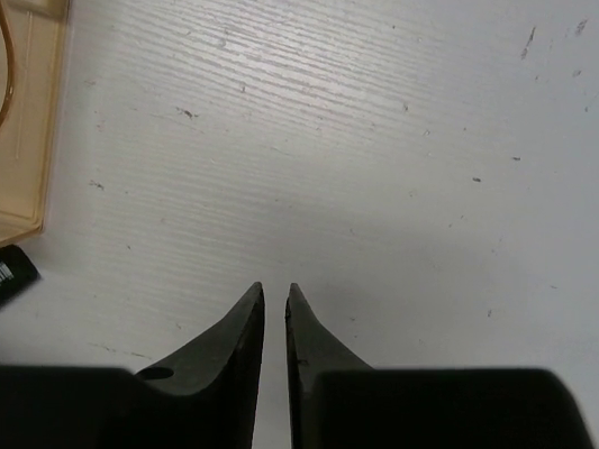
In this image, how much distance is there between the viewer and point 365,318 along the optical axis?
241 mm

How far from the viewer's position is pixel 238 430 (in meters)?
0.093

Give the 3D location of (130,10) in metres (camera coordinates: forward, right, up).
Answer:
(0.218, -0.083, 0.105)

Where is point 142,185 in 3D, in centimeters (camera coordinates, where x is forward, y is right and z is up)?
(23.2, -8.3, 2.0)

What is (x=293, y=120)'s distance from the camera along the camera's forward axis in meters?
0.225

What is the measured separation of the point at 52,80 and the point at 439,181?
0.671 ft

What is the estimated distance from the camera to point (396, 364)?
0.245 meters

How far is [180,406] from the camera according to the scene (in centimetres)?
4.6

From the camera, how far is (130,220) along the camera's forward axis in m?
0.235

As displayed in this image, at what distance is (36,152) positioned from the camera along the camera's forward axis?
0.230 m

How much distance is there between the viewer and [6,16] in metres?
0.219

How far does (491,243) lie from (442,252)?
26 millimetres

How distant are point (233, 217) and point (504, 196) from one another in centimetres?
14.1

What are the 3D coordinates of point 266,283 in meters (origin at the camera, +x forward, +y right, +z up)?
(0.239, -0.018, -0.032)

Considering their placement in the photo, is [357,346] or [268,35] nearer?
[268,35]

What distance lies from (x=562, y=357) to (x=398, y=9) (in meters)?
0.205

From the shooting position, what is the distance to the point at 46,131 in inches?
8.98

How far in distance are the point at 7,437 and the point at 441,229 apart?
8.80 inches

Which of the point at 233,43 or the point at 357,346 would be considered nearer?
the point at 233,43

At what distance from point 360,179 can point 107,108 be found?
0.135 metres
